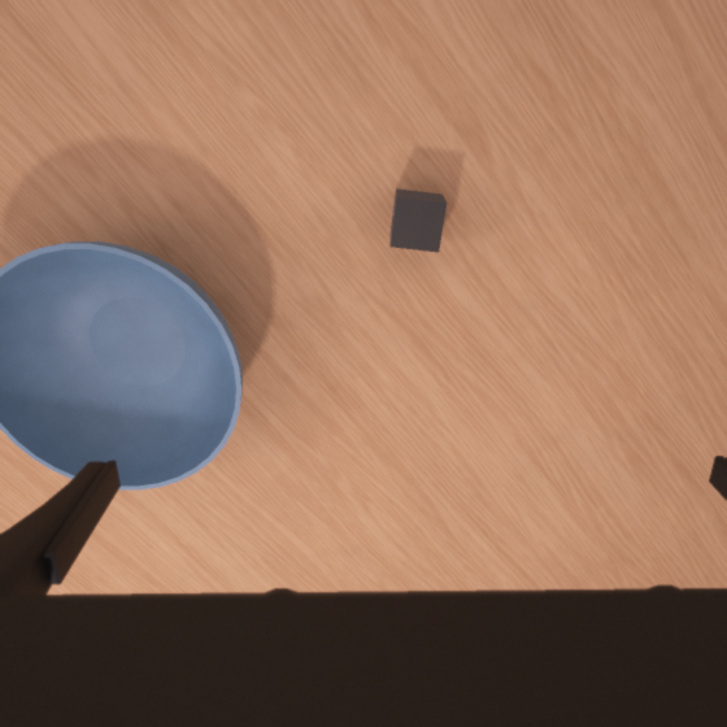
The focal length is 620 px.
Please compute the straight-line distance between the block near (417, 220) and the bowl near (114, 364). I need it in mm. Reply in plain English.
The block near (417, 220) and the bowl near (114, 364) sit about 215 mm from each other.
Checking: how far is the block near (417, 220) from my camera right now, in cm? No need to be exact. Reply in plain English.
Along the camera's viewing axis, the block near (417, 220) is 33 cm out.
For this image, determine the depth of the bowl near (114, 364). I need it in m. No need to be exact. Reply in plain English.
The estimated depth of the bowl near (114, 364) from the camera is 0.40 m.
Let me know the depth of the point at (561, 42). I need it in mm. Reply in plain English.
From the viewpoint of this photo, the point at (561, 42) is 315 mm away.
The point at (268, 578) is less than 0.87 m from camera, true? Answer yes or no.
yes
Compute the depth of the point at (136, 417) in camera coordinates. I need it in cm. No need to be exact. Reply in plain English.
The z-distance from the camera to the point at (136, 417) is 41 cm.
